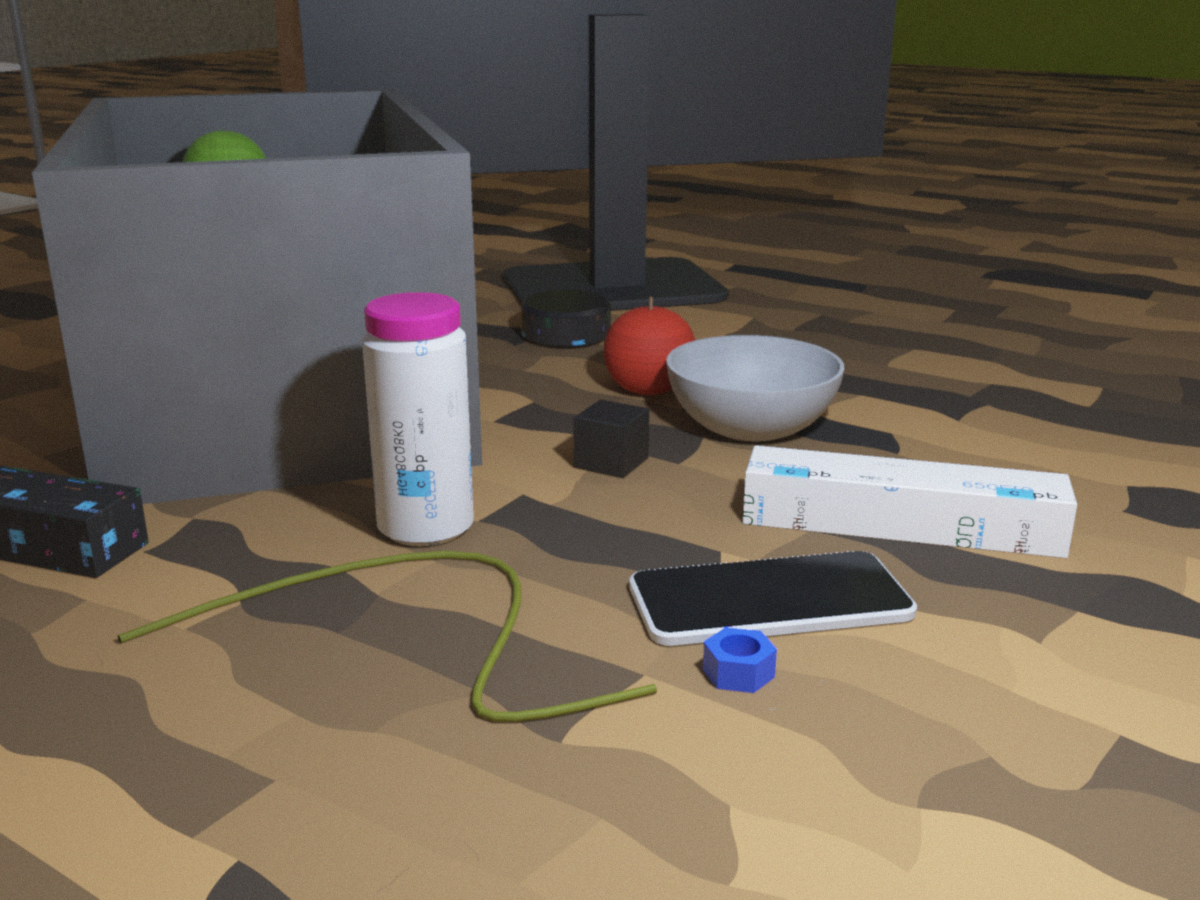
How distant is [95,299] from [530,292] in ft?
1.84

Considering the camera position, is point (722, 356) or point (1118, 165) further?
point (1118, 165)

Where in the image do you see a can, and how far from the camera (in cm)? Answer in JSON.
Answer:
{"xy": [565, 319], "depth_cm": 108.0}

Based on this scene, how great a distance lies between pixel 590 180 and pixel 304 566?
642 mm

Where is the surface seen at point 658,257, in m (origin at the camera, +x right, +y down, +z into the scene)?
(0.068, -0.223, 1.375)

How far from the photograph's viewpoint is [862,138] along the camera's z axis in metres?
1.29

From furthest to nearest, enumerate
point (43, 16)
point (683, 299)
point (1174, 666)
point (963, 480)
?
point (43, 16) → point (683, 299) → point (963, 480) → point (1174, 666)

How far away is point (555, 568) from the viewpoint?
2.330 ft

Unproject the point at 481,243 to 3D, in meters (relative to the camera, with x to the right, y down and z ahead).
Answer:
(-0.148, -0.258, 1.481)

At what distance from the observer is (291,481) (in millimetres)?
814

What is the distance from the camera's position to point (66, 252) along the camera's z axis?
71.9cm

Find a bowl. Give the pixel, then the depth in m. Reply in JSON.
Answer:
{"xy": [754, 373], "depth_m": 0.959}

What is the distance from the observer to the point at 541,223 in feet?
5.21

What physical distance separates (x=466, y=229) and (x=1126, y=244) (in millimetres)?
1027

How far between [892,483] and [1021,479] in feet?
0.27

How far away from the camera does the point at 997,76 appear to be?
3.37m

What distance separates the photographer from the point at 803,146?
127.6cm

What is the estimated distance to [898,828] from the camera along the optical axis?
0.50m

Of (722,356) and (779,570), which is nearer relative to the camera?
(779,570)
